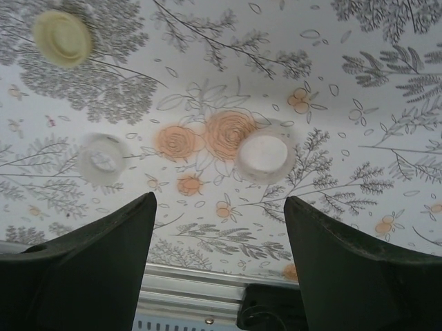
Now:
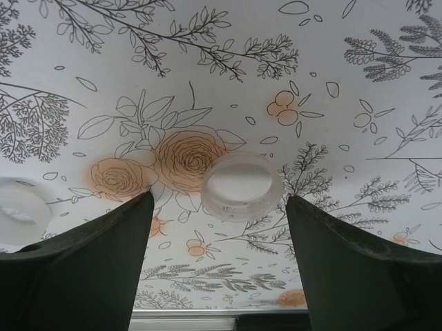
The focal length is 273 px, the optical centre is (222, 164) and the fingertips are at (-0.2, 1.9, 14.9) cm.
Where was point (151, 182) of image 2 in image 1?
[199, 148]
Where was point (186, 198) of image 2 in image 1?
[222, 164]
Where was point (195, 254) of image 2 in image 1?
[222, 215]
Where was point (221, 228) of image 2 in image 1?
[244, 193]
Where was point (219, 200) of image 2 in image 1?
[247, 168]
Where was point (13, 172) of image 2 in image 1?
[107, 130]
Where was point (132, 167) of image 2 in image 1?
[188, 134]
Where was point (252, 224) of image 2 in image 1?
[269, 193]
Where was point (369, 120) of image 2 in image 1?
[360, 115]
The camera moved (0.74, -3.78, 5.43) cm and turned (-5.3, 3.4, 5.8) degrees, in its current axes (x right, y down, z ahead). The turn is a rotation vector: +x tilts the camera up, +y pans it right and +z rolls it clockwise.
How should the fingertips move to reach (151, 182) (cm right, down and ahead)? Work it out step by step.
In image 1: (199, 148)
Lens distortion: small
Without the rotation = (199, 148) rotated by (5.3, -3.4, -5.8) degrees = (179, 126)
Disparity in y = 126 − 182 = -56 px
Pixels from centre = 126 − 164 = -38 px
Depth = (focal length × move down − pixels from centre × move ahead) / disparity = (273 × (-3.78) − (-38) × 5.43) / (-56) = (-1031.94 − (-206.34)) / (-56) = -825.6 / (-56) = 14.7 cm
Right of the camera = (x − centre x) × depth / focal length = (151 − 222) × 14.7 / 273 = -3.8 cm
Down from the camera = (y − centre y) × depth / focal length = (182 − 164) × 14.7 / 273 = 1.0 cm
From the fingertips = (right, down, depth) − fingertips = (-3.8, 1.0, 14.7) − (-0.2, 1.9, 14.9) = (-3.6, -0.9, -0.2) cm
Would closing now pinch that exact spot? maybe
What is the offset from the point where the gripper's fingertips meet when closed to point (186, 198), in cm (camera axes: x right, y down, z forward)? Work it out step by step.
In image 1: (222, 164)
Lens distortion: small
Without the rotation = (222, 164) rotated by (5.3, -3.4, -5.8) degrees = (204, 140)
Disparity in y = 140 − 198 = -58 px
Pixels from centre = 140 − 164 = -24 px
Depth = (focal length × move down − pixels from centre × move ahead) / disparity = (273 × (-3.78) − (-24) × 5.43) / (-58) = (-1031.94 − (-130.32)) / (-58) = -901.62 / (-58) = 15.5 cm
Right of the camera = (x − centre x) × depth / focal length = (186 − 222) × 15.5 / 273 = -2.0 cm
Down from the camera = (y − centre y) × depth / focal length = (198 − 164) × 15.5 / 273 = 1.9 cm
From the fingertips = (right, down, depth) − fingertips = (-2.0, 1.9, 15.5) − (-0.2, 1.9, 14.9) = (-1.8, 0.0, 0.6) cm
Would closing now pinch that exact spot? yes
